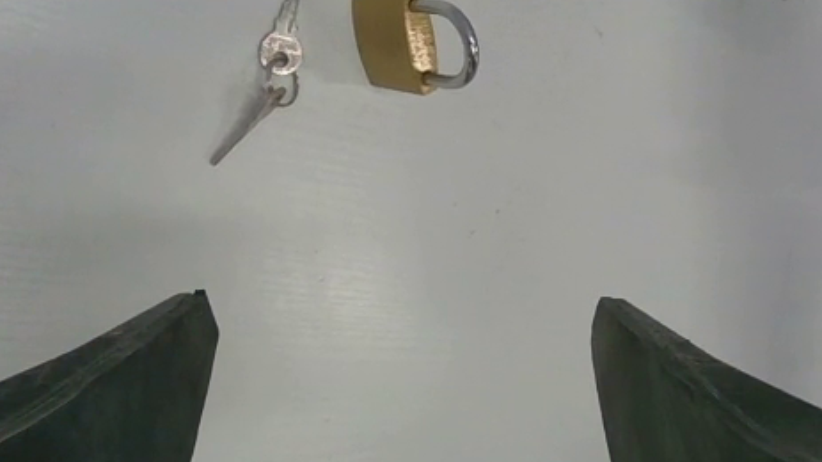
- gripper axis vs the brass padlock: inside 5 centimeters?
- Yes
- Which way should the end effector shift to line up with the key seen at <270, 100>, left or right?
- Left
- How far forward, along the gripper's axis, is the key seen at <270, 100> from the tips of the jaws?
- 11.8 centimeters
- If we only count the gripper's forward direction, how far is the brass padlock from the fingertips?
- 14.2 centimeters
